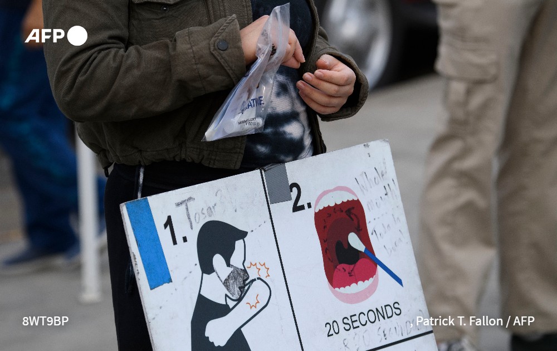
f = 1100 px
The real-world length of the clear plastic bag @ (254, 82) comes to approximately 0.3 metres.
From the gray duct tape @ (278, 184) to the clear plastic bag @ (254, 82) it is 0.2 metres.
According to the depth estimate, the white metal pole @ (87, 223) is 3.8 metres from the camera.
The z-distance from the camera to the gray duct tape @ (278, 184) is 2.0 metres.
